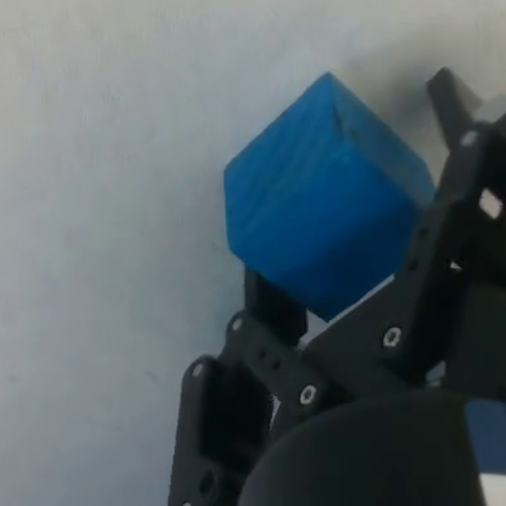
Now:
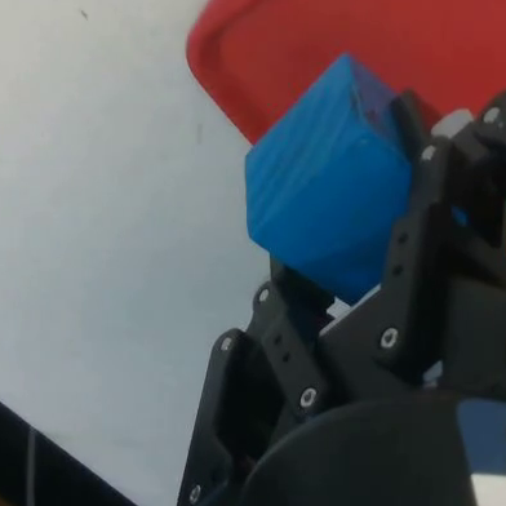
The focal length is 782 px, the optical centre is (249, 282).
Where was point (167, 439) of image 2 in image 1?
out of view
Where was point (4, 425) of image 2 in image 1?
out of view
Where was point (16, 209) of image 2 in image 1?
out of view
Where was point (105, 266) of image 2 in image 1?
out of view
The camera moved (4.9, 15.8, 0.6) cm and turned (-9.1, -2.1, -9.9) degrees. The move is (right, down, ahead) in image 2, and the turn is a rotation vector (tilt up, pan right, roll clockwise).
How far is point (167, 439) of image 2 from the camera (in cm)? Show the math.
Same point in image 1: out of view, so can't triangulate
Depth ≈ 66.7 cm
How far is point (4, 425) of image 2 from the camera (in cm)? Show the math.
Same point in image 1: out of view, so can't triangulate
Depth ≈ 80.5 cm
